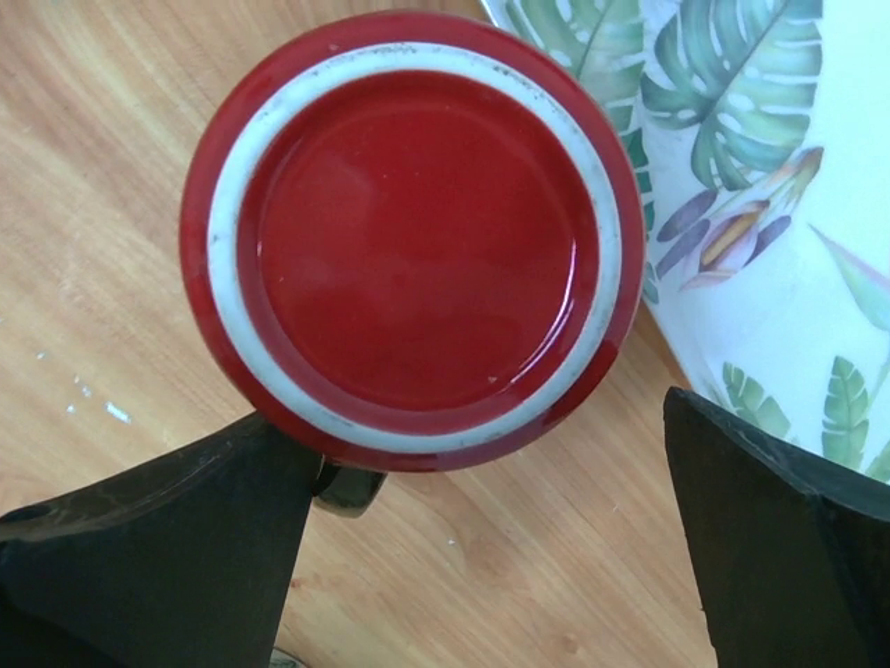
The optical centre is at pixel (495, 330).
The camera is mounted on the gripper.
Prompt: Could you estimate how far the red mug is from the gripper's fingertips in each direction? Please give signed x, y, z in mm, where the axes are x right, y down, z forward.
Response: (-8, -34, -49)

